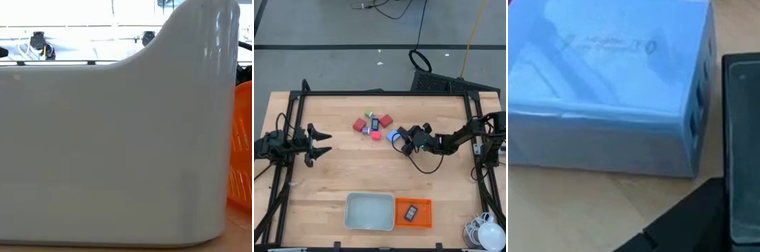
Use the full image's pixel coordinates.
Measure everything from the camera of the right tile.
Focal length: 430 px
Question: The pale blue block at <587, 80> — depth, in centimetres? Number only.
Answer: 10.0

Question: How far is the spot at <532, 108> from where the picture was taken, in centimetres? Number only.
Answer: 9.9

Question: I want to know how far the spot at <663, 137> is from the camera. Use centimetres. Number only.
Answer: 9.4

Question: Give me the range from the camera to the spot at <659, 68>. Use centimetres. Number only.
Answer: 9.8

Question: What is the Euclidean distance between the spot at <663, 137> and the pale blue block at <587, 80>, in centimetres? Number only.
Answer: 2.1

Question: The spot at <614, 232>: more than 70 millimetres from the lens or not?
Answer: Yes.

